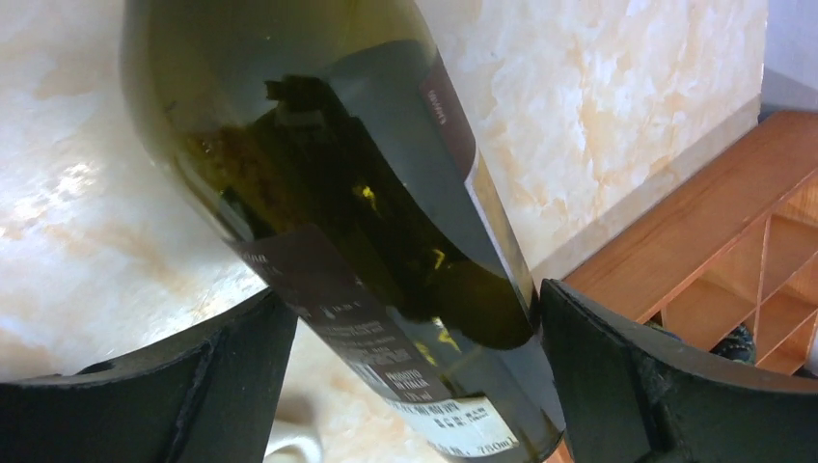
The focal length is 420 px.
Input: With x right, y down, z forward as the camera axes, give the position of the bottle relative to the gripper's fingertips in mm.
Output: (-23, -41, -65)
